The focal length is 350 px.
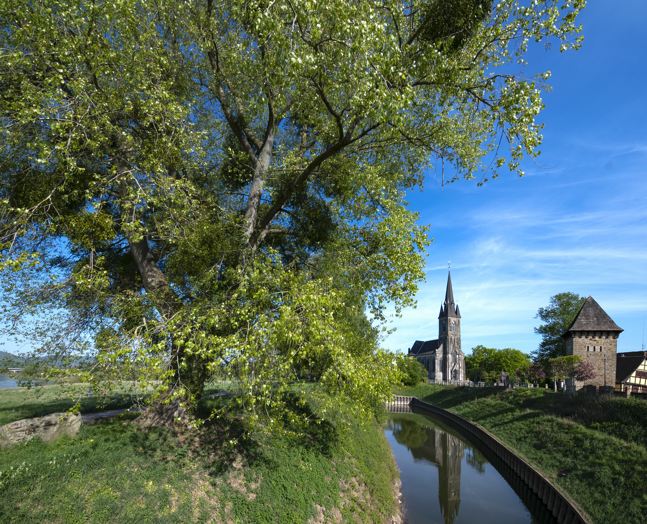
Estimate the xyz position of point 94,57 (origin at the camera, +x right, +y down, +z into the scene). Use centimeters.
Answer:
(-574, -512, 875)

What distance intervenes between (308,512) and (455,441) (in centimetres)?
2591

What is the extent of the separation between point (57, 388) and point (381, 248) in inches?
929

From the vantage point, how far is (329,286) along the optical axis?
9.86 meters

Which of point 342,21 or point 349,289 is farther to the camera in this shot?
point 349,289

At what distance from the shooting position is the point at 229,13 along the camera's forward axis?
39.8 feet

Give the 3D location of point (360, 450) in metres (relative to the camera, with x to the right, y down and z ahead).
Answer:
(1.87, 9.64, 17.88)

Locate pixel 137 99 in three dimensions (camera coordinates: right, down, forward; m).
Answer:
(-5.13, -4.47, 9.60)

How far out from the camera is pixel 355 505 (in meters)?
13.0

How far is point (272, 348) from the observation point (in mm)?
8469

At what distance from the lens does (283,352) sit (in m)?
9.64

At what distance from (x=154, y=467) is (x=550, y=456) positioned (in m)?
21.8

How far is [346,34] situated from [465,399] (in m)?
46.0

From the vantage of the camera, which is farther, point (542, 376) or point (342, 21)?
point (542, 376)

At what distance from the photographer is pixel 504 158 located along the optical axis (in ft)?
27.4

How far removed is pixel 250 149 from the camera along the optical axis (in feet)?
39.5

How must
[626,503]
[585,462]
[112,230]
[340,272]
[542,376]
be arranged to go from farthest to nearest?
[542,376] → [585,462] → [626,503] → [340,272] → [112,230]

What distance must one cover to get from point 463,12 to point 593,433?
2320cm

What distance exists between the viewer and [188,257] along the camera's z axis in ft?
31.5

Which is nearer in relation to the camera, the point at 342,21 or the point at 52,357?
the point at 342,21

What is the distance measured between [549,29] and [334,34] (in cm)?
466

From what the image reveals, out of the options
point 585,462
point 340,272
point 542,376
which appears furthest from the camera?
point 542,376

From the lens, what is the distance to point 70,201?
10.6 meters
